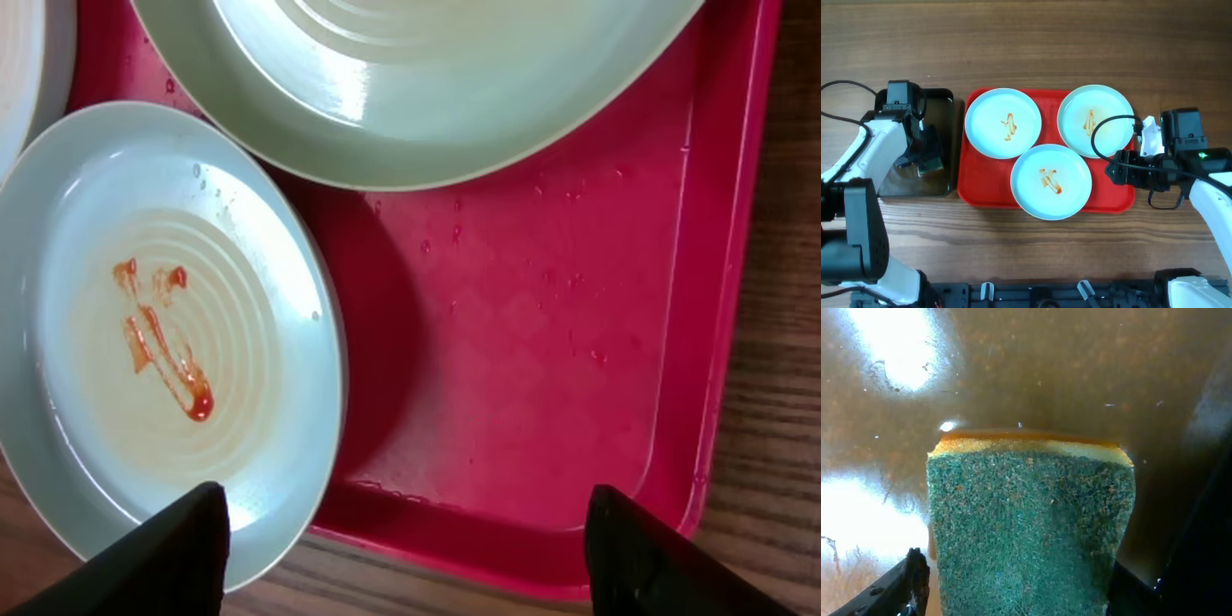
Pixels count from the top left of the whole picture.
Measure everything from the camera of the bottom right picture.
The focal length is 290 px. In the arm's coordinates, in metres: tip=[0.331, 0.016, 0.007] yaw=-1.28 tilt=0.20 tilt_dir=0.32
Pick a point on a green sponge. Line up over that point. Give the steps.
Green sponge: at (1030, 532)
Where the gripper would land: (1006, 568)
Error right in the image ≈ 0.007 m
Error up in the image ≈ 0.020 m
Image right, in the arm's axes = (cos(yaw), sin(yaw)) = (cos(-1.28), sin(-1.28)) = (0.287, -0.958)
Image up, in the arm's axes = (-sin(yaw), cos(yaw)) = (0.958, 0.287)
Move = error right · image right + error up · image up = 0.007 · (0.287, -0.958) + 0.020 · (0.958, 0.287) = (0.021, -0.001) m
New position = tip + move = (0.331, 0.016) + (0.021, -0.001) = (0.352, 0.015) m
Distance to move = √(0.021² + (-0.001)²) = 0.021 m
Lined up already (within 0.02 m)? 0.021 ≥ 0.02, so no
